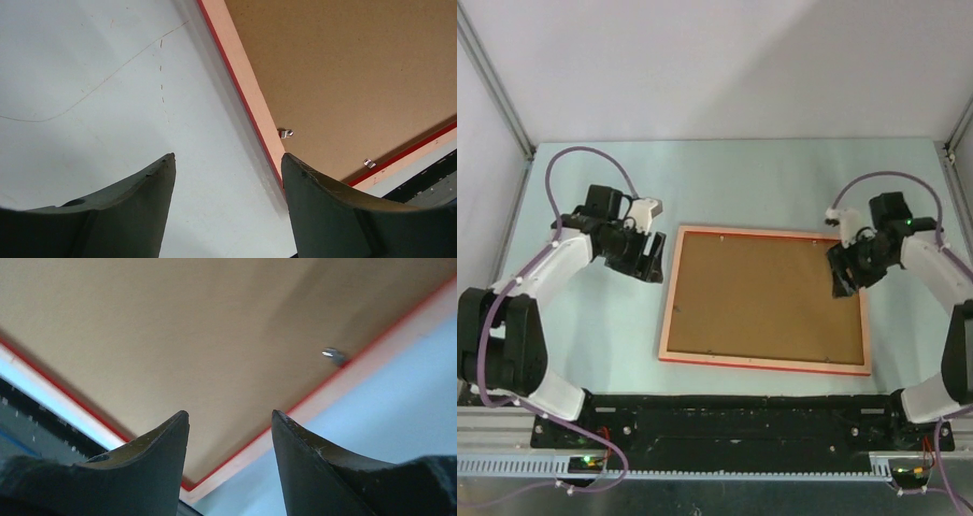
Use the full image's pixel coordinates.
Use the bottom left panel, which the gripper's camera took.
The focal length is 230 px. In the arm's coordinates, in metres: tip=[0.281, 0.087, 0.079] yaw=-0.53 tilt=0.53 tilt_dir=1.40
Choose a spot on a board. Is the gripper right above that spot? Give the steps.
Board: pixel (188, 338)
Spot straight below the gripper: (244, 380)
Gap right in the image: about -0.049 m
Gap up in the image: about 0.036 m
Image right, in the arm's axes = (cos(yaw), sin(yaw)) = (cos(-0.53), sin(-0.53)) = (0.863, -0.506)
Image up, in the arm's axes = (-sin(yaw), cos(yaw)) = (0.506, 0.863)
Move = gap right * image right + gap up * image up = -0.049 * (0.863, -0.506) + 0.036 * (0.506, 0.863) = (-0.024, 0.056) m
Goal = tip + move = (0.281, 0.087) + (-0.024, 0.056) = (0.257, 0.143) m
Length of the move = sqrt((-0.024)^2 + 0.056^2) = 0.061 m
Lined up (within 0.02 m)? 0.061 >= 0.02, so no
